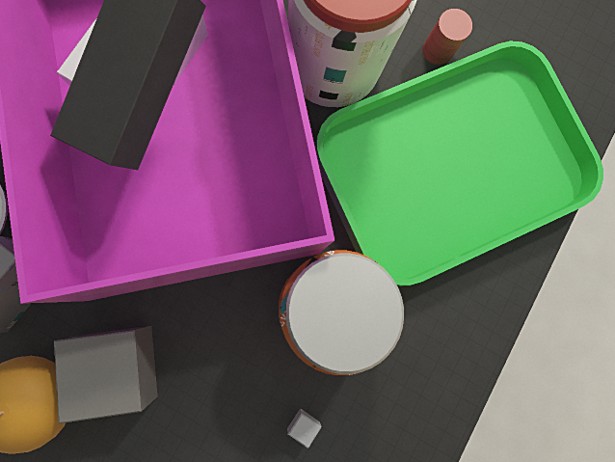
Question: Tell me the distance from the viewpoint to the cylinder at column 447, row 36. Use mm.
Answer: 442 mm

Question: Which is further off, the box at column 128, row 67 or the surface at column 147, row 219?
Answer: the surface at column 147, row 219

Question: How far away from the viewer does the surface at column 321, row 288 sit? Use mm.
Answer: 353 mm

